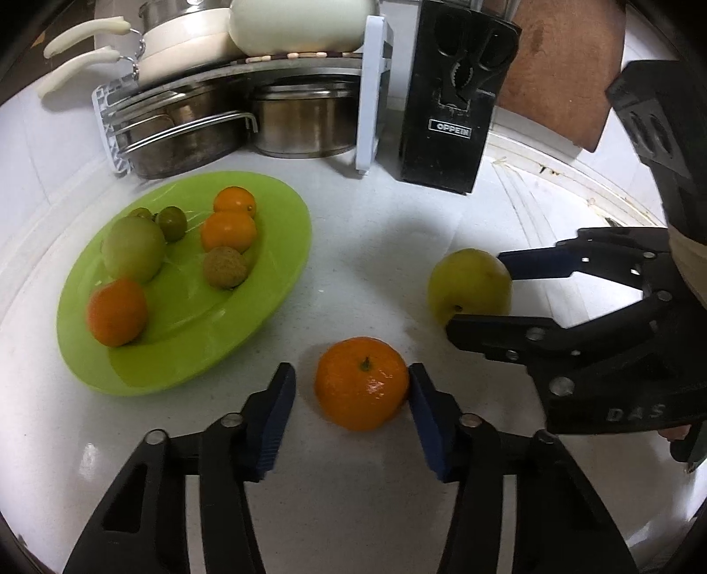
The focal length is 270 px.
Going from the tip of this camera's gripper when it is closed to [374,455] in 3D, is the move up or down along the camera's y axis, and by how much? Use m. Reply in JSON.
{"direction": "down", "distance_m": 0.036}

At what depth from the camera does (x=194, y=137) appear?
243 mm

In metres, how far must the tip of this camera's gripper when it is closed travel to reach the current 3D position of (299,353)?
0.029

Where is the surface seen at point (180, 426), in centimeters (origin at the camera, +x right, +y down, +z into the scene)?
(-8.6, 6.4, 10.7)

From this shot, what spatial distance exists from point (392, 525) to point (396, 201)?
243 millimetres

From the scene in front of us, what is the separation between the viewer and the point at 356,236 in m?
0.201

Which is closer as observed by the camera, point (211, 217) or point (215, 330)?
point (215, 330)

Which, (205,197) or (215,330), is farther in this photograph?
(205,197)

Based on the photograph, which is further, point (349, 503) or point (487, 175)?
point (487, 175)

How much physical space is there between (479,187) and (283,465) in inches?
12.92

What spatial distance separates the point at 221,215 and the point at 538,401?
230 mm

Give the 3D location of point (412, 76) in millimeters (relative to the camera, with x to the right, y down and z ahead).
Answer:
(57, -206, 184)

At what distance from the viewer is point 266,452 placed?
0.228 feet

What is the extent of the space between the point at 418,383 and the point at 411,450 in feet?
0.127

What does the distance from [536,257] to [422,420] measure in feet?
0.388

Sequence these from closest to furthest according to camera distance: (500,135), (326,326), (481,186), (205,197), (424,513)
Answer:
(424,513)
(326,326)
(205,197)
(481,186)
(500,135)

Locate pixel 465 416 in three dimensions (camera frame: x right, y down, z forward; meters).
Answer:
(0.036, 0.037, 0.075)

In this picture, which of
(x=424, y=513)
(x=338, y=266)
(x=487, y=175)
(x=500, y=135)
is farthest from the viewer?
(x=500, y=135)

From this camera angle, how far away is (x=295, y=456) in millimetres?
106

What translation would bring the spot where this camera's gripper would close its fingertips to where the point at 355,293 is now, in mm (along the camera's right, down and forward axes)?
(4, -38, 36)

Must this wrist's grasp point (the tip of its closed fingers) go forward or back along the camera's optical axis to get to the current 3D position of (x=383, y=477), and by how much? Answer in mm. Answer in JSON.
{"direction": "back", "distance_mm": 28}

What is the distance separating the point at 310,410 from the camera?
121 millimetres

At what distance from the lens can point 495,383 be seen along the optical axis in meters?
0.132

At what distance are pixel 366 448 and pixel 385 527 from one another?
40 millimetres

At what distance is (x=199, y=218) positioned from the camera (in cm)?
20.2

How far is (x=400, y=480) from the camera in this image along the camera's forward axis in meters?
0.101

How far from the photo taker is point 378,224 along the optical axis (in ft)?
0.696
